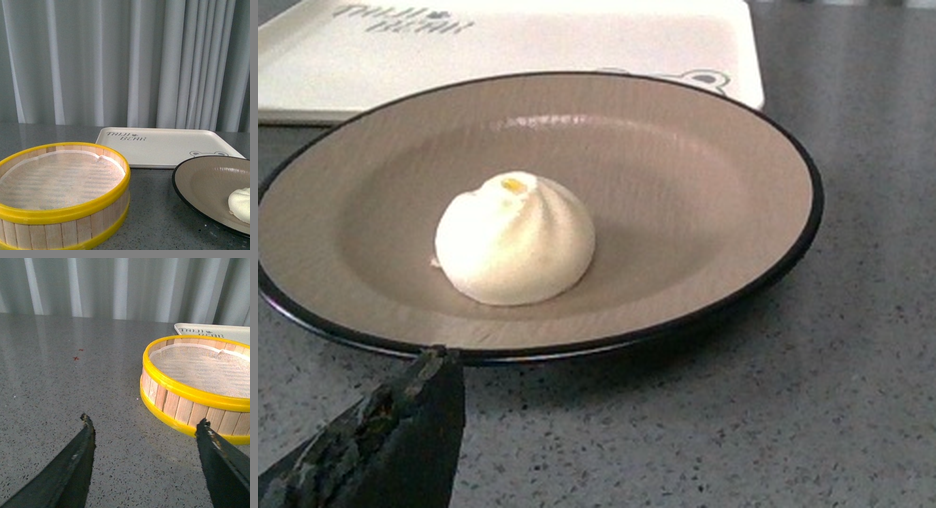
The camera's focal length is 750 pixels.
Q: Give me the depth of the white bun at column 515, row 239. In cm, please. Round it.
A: The camera depth at the white bun at column 515, row 239 is 27 cm.
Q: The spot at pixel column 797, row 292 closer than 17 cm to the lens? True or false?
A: false
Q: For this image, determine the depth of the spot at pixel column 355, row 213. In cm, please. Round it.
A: Looking through the camera, the spot at pixel column 355, row 213 is about 33 cm away.
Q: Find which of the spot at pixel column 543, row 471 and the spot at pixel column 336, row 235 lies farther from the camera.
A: Between the spot at pixel column 543, row 471 and the spot at pixel column 336, row 235, the more distant from the lens is the spot at pixel column 336, row 235.
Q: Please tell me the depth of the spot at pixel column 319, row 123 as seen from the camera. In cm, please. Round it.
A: The spot at pixel column 319, row 123 is at a depth of 48 cm.
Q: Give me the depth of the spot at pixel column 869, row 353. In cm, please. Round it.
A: From where the picture was taken, the spot at pixel column 869, row 353 is about 28 cm away.
